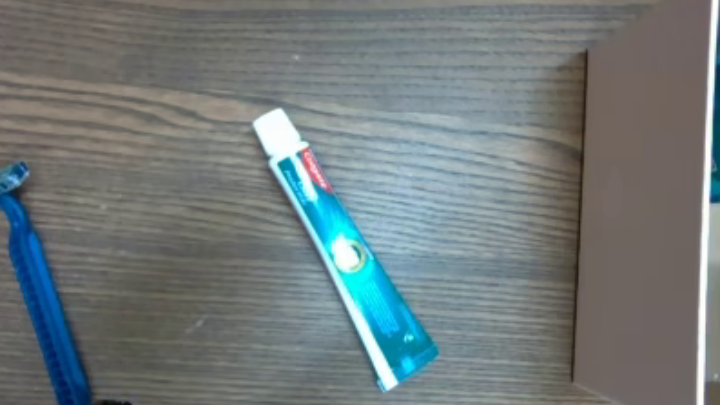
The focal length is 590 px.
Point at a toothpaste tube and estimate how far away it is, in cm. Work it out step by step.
Location: (398, 344)
Edges: (280, 109), (411, 374)
Size in the image = √((411 − 280)² + (374 − 109)²) = 296 px
Real size ≈ 14.2 cm
Distance = focal length × real size / size in the image = 590 × 14.2 / 296 = 28.3 cm
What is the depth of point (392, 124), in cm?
30.3
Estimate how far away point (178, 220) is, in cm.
28.0
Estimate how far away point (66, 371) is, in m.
0.258
